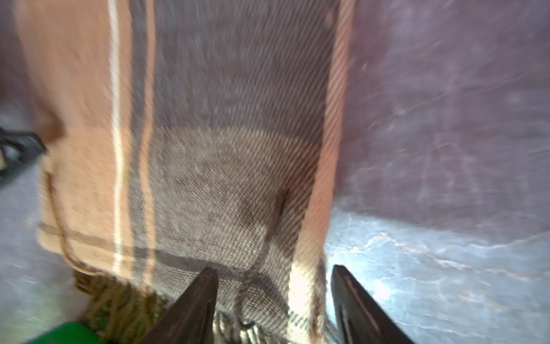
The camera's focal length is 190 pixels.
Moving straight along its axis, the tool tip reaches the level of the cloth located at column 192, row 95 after 0.056 meters.
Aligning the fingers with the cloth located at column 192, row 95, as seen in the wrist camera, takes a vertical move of 0.074 meters up.
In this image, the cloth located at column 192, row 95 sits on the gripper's left.
